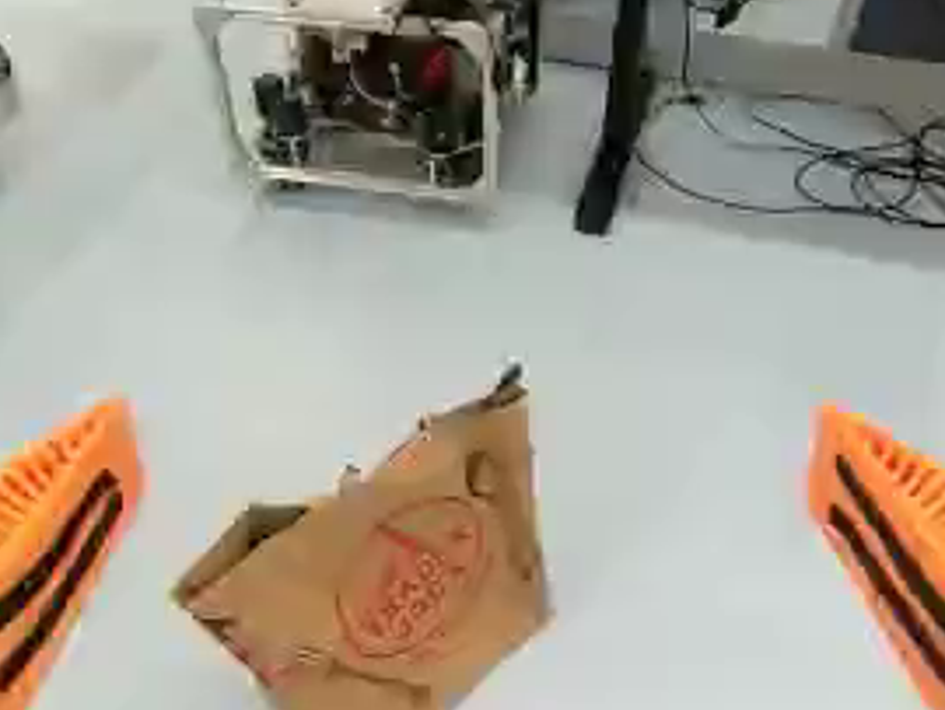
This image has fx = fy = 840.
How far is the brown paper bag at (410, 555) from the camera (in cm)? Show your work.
Physical span ≈ 33.4 cm
Opposite edges: (264, 688), (531, 446)
Span in pixels = √((531 − 264)² + (688 − 446)²) = 360 px
Depth = focal length × physical span / span in pixels = 840 × 33.4 / 360 = 77.9 cm
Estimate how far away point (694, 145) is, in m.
1.759
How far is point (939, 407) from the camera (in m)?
1.256
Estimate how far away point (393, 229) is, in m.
1.537
